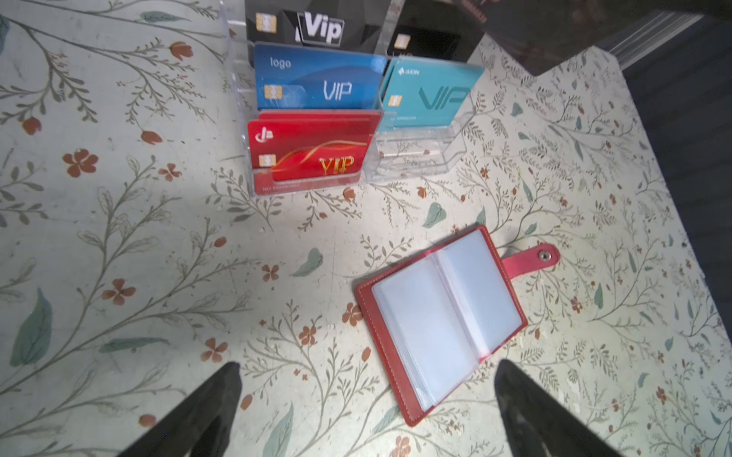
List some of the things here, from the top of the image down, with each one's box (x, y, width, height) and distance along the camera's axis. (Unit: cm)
- black VIP card: [387, 0, 97, 62], 19.0 cm
- black VIP card: [245, 0, 145, 53], 16.5 cm
- clear acrylic card stand: [220, 0, 255, 195], 25.3 cm
- blue VIP card: [254, 43, 132, 66], 15.7 cm
- blue VIP card: [381, 57, 103, 72], 20.6 cm
- red VIP card: [248, 112, 132, 69], 17.4 cm
- red card holder wallet: [355, 225, 205, 202], 25.4 cm

